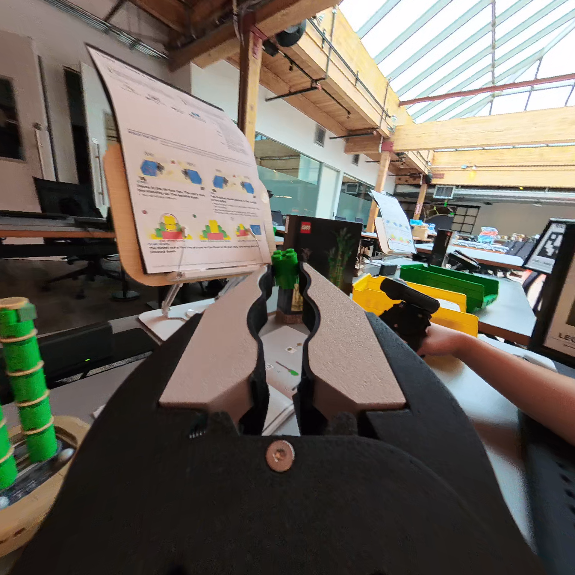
> I want to know how far the spot at pixel (x=179, y=281) is from the camera. Give it in centimeters.
43.0 cm
> The spot at pixel (x=240, y=422) or the spot at pixel (x=11, y=517), which one's closer?
The spot at pixel (x=11, y=517)
> Distance of the spot at pixel (x=21, y=261) from the lens in centimeters?
302.4 cm
> the depth at the spot at pixel (x=89, y=141) in centimeters?
310.6 cm
